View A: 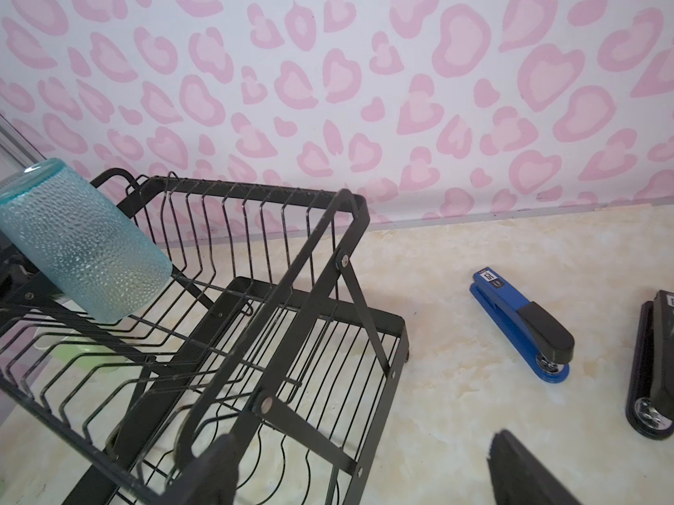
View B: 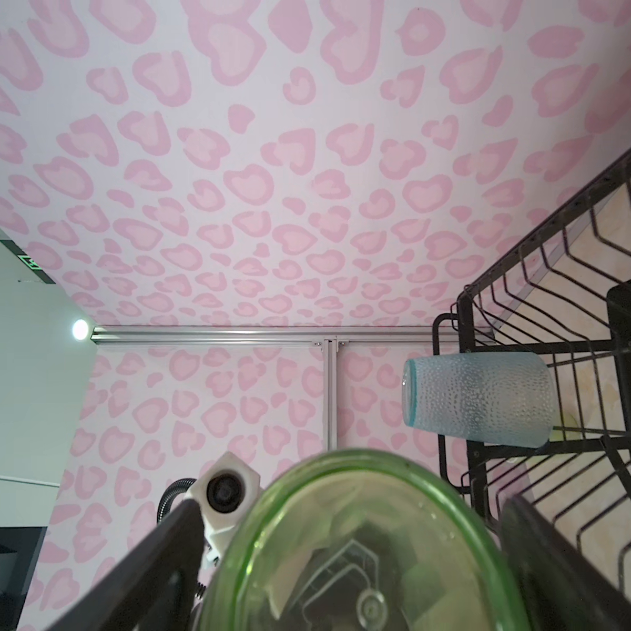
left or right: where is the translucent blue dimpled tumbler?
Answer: right
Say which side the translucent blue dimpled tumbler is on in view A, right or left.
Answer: left
